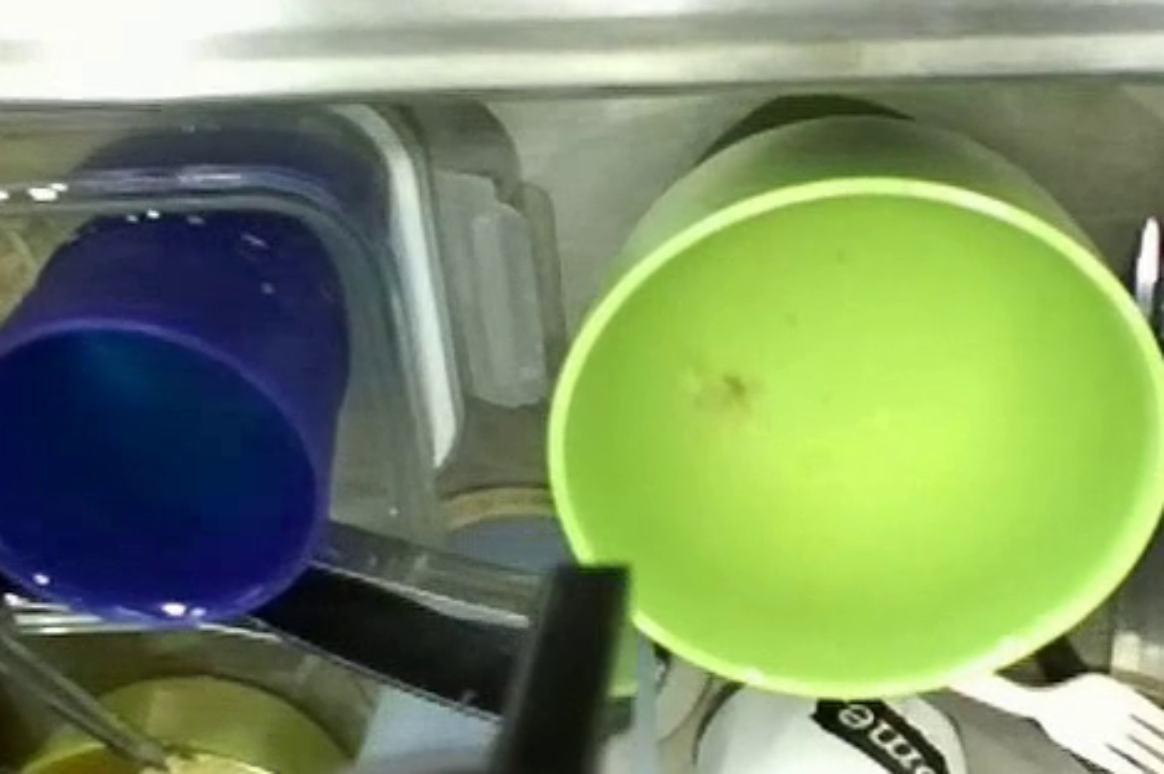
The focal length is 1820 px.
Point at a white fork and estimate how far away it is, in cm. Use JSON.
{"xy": [1088, 713], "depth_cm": 56.1}
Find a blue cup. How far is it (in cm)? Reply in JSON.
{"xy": [140, 415], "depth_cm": 43.7}
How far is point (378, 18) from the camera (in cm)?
32.3
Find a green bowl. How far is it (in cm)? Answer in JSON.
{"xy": [857, 445], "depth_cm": 47.7}
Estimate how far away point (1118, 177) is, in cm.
47.5
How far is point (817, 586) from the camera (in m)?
0.47
